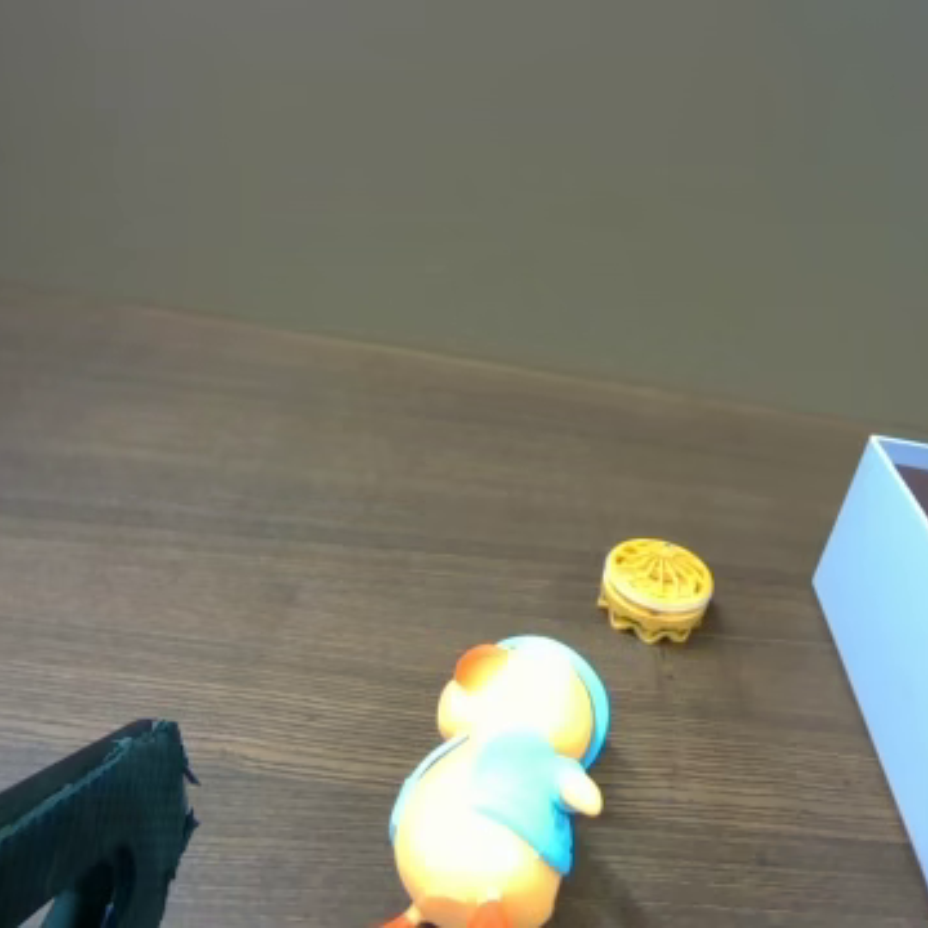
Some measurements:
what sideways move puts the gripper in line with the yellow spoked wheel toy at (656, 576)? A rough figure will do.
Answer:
right: 3 centimetres
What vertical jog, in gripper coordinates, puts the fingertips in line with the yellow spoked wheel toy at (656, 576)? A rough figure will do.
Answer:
down: 14 centimetres
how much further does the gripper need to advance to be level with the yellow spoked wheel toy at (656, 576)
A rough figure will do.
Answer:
25 centimetres
